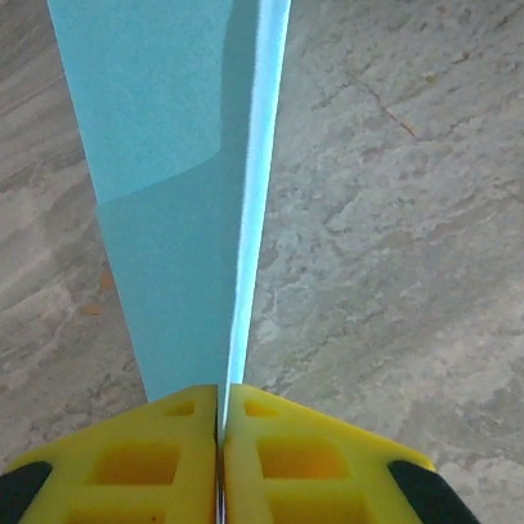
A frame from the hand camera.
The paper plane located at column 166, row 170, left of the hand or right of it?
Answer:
That's left.
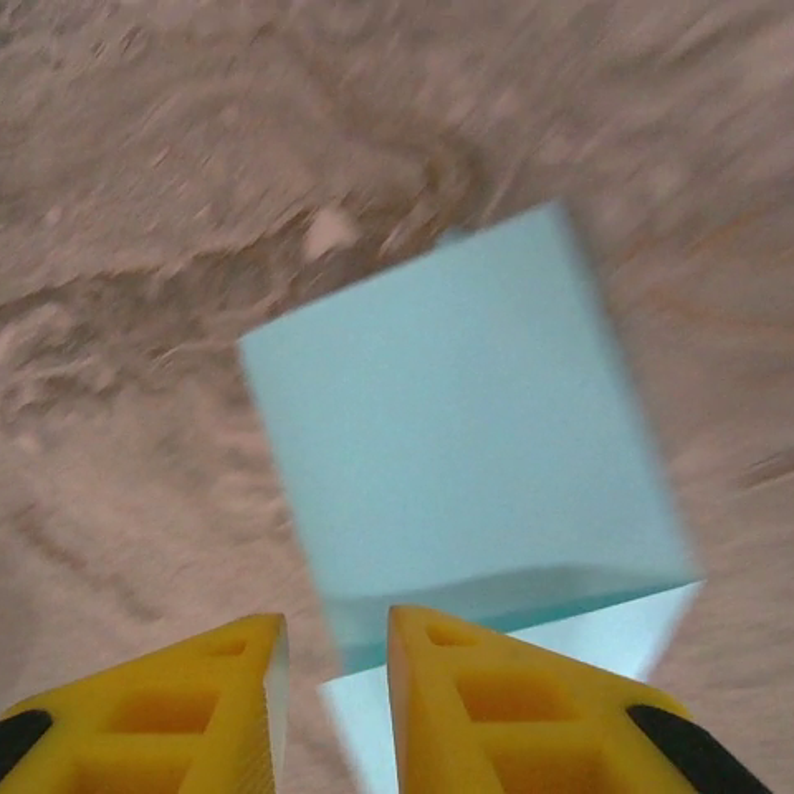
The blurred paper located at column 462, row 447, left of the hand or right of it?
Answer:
That's right.
